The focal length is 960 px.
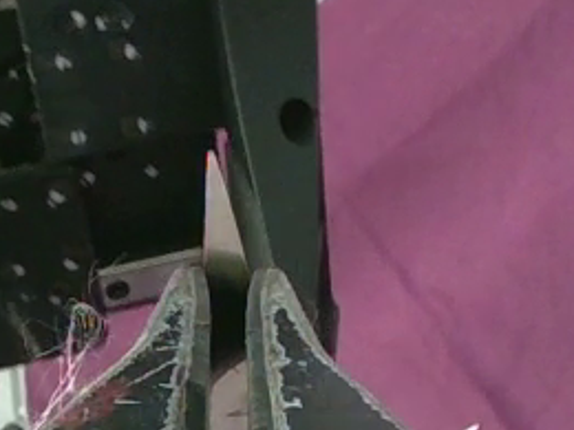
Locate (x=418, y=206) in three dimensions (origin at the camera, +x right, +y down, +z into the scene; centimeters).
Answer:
(8.0, -0.6, 59.2)

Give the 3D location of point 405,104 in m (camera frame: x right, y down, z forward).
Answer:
(0.081, -0.077, 0.661)

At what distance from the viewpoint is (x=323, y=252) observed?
0.189 meters

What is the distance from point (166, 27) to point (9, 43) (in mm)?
33

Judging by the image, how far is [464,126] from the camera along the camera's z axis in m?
0.604

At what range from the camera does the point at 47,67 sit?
191mm

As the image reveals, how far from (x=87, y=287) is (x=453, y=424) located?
30.7cm

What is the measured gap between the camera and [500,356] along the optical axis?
1.599 ft

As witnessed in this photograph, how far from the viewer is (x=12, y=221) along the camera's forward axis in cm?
20.4

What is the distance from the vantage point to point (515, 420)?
18.11 inches

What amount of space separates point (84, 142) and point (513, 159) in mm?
398

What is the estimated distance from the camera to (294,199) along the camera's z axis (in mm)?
187

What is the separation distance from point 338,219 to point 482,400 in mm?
191

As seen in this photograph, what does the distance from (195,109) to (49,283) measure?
5.1cm

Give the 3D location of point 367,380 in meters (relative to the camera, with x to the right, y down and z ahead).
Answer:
(0.044, 0.091, 0.538)

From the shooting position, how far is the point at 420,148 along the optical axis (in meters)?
0.619

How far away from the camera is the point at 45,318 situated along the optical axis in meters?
0.217
